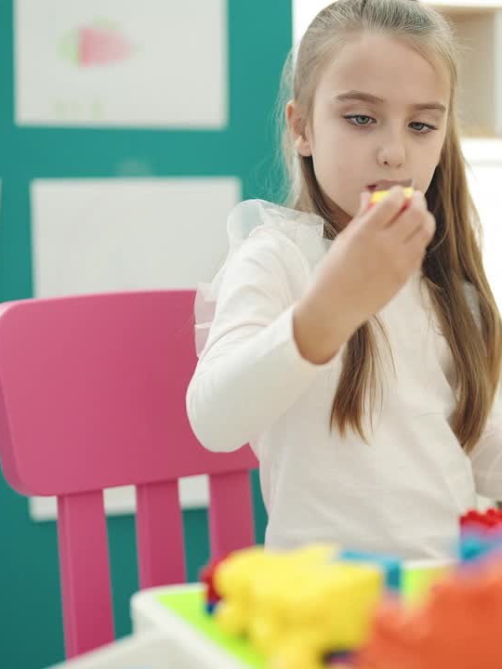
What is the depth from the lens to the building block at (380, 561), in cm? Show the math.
Edge pixels: (340, 550), (401, 592)
True span across the line of sight ~ 4.0 cm
Span in pixels = sqrt((401 - 340)**2 + (592 - 550)**2) = 74 px
Focal length ~ 1130 px
Depth = focal length * true span / span in pixels = 1130 * 4.0 / 74 = 61.1 cm
